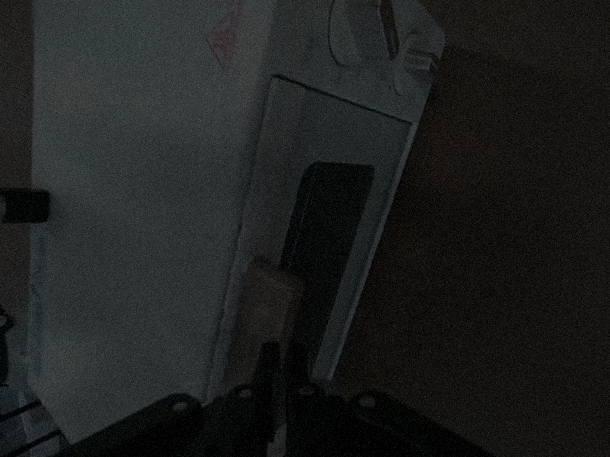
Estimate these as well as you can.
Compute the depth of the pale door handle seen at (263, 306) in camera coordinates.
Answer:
Somewhere near 16.5cm.
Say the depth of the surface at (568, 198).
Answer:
Estimated at 25.0cm.
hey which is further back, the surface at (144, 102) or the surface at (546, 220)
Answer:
The surface at (546, 220), by depth.
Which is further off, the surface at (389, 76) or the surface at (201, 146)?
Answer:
The surface at (389, 76) sits farther back.
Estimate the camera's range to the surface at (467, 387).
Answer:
I'd say 30.3cm.
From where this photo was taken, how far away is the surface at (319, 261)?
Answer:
It's roughly 24.5cm from the lens.
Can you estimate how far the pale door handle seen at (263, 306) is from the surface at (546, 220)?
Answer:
Close to 21.5cm.
